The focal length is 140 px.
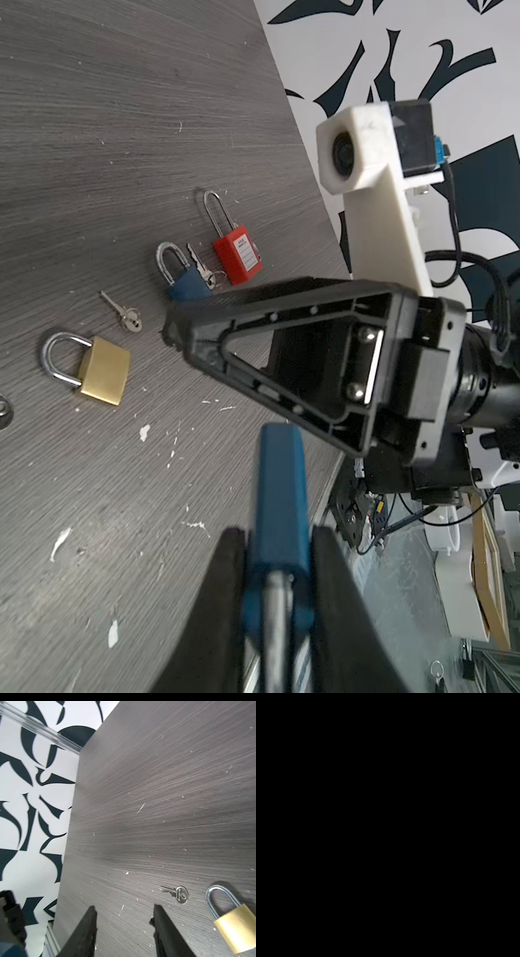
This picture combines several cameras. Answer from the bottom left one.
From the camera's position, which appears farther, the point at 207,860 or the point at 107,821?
the point at 107,821

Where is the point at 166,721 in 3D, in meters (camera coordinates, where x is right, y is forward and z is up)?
(0.069, 0.263, 0.183)

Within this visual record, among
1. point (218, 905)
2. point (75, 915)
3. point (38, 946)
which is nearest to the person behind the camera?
point (218, 905)

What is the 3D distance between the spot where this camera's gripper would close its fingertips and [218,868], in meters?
0.120

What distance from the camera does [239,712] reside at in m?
0.171

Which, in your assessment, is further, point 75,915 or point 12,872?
point 12,872

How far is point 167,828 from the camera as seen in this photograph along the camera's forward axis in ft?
0.715

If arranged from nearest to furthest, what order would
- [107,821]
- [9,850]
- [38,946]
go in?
[107,821] < [9,850] < [38,946]

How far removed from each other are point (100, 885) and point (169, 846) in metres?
0.202

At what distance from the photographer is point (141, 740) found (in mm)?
314

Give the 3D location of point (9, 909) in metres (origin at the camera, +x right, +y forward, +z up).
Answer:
(-0.140, 0.167, -0.089)

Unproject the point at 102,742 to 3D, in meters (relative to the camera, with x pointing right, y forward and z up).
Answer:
(-0.086, 0.479, 0.269)

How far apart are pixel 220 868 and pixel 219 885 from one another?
1.7cm

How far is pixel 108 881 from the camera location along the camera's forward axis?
1.011 ft

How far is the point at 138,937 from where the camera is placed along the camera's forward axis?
22.1 centimetres

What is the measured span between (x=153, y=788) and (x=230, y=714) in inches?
5.02

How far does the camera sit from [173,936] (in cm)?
6.6

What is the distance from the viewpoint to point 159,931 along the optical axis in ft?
0.255

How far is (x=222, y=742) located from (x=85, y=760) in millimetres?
517

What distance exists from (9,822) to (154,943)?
61.2 cm

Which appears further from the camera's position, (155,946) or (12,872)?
(12,872)

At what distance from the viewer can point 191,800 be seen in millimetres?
196

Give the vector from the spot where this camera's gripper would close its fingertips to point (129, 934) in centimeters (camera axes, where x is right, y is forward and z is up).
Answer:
(0.5, 14.3, -11.4)

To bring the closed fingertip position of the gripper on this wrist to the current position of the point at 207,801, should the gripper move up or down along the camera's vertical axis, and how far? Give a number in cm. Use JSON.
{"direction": "up", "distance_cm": 8.3}

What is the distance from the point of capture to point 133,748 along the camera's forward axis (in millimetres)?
327

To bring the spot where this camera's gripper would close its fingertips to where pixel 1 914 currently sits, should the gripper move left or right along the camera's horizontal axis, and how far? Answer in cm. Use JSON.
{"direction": "left", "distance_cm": 11.9}

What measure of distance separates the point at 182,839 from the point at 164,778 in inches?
4.14
